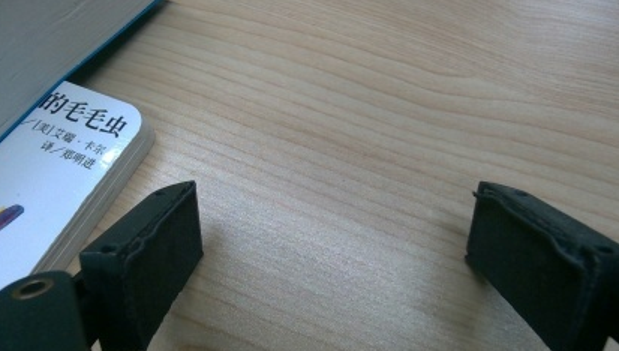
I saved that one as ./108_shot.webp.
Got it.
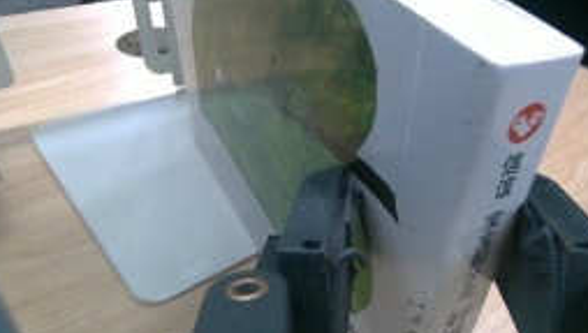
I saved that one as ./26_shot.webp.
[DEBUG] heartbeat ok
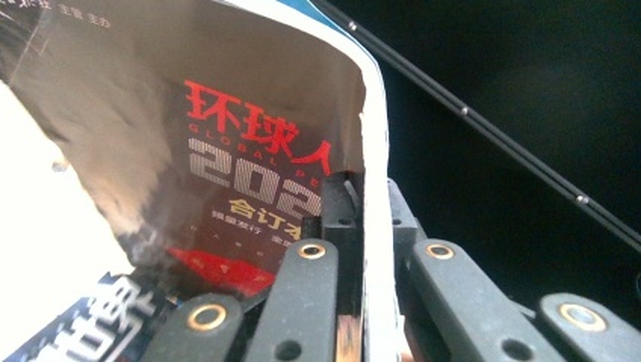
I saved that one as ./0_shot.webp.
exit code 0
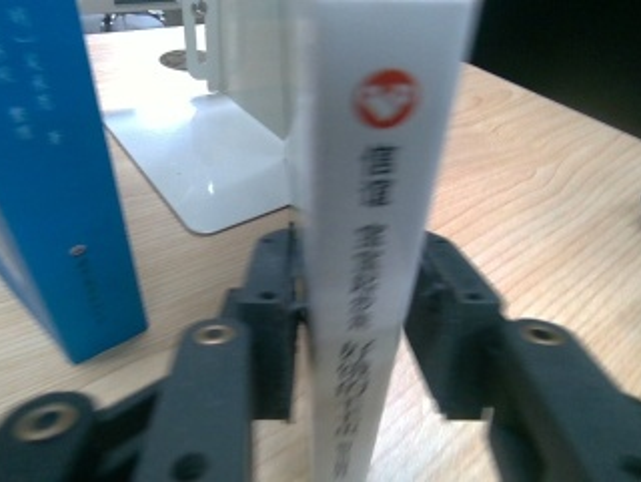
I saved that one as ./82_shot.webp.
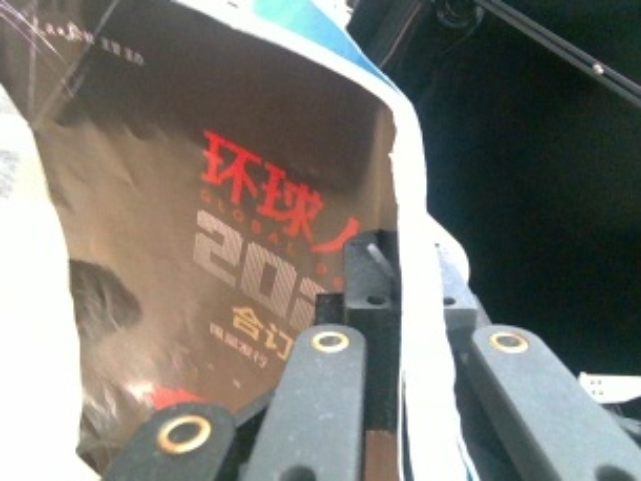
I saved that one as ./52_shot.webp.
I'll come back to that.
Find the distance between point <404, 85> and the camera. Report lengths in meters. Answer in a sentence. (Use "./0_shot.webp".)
It's about 1.19 m away.
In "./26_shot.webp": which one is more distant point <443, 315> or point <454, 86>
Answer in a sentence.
Point <443, 315> is further away.
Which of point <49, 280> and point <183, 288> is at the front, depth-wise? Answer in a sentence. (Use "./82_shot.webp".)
Point <49, 280> is in front.
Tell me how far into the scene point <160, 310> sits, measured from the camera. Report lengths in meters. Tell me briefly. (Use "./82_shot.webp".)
0.16 m, roughly.
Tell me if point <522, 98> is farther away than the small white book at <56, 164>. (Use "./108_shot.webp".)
Yes.
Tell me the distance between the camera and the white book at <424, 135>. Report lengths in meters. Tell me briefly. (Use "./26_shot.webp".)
Close to 0.07 m.
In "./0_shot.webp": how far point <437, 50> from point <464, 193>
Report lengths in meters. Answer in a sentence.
That's roughly 0.52 m.
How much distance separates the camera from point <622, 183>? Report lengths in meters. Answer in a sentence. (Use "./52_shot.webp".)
I'd estimate 1.19 m.
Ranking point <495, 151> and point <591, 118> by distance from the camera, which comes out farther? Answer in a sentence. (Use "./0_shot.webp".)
Point <495, 151> is farther.
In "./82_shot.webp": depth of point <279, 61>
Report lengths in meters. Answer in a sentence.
It's roughly 0.24 m from the lens.
